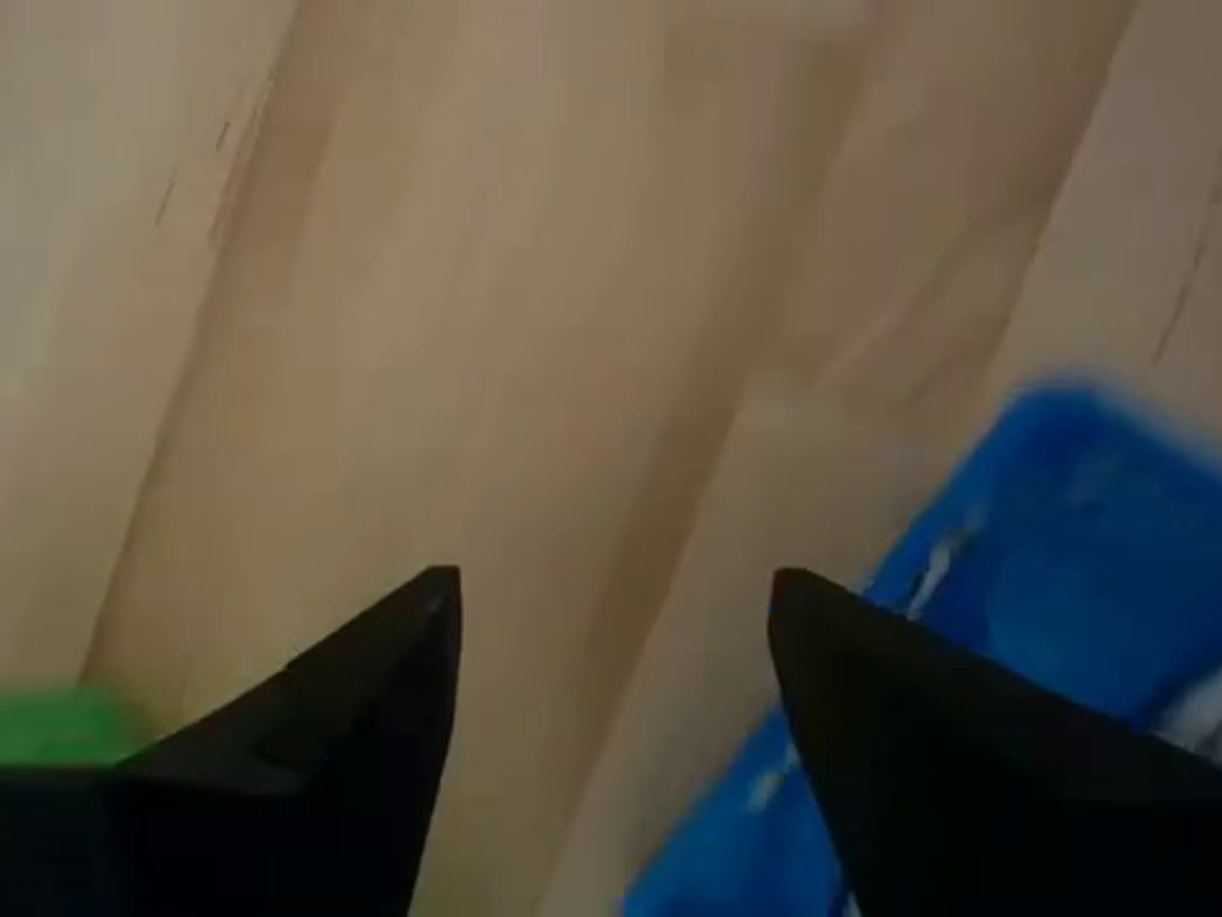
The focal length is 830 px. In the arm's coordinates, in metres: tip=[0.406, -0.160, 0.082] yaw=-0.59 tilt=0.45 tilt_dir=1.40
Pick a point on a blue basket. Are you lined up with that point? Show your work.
Blue basket: at (1139, 569)
Where the gripper would land: (665, 570)
Error right in the image: about 0.095 m
Error up in the image: about 0.001 m
Image right, in the arm's axes = (cos(yaw), sin(yaw)) = (cos(-0.59), sin(-0.59)) = (0.831, -0.556)
Image up, in the arm's axes = (-sin(yaw), cos(yaw)) = (0.556, 0.831)
Move = error right * image right + error up * image up = 0.095 * (0.831, -0.556) + 0.001 * (0.556, 0.831) = (0.080, -0.052) m
New position = tip + move = (0.406, -0.160) + (0.080, -0.052) = (0.486, -0.212) m
Length of the move = sqrt(0.080^2 + (-0.052)^2) = 0.095 m
Lined up (within 0.02 m)? 0.095 >= 0.02, so no
